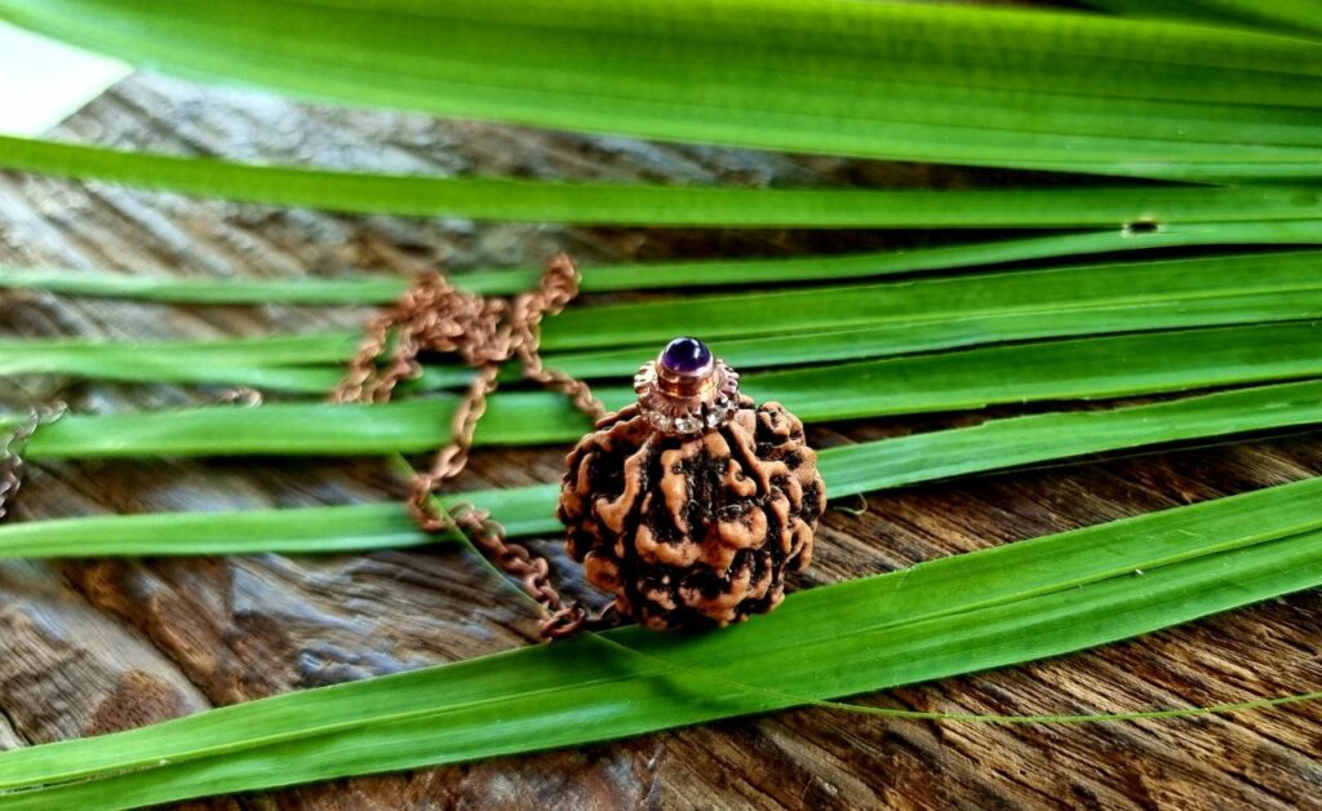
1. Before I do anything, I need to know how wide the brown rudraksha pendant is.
3 cm
